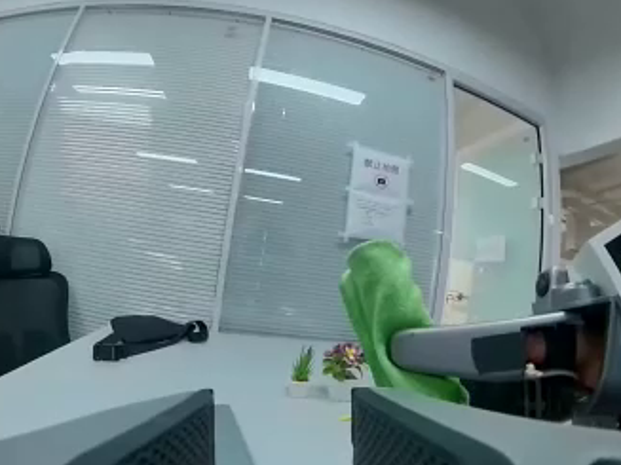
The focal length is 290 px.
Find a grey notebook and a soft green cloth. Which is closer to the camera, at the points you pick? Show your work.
Grey notebook: pixel (232, 458), depth ≈ 39.2 cm
Soft green cloth: pixel (380, 293), depth ≈ 17.5 cm
Depths: 17.5 < 39.2
Answer: soft green cloth
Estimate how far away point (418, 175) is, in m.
1.382
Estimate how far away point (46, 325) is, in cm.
96.3
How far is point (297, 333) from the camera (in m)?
1.285
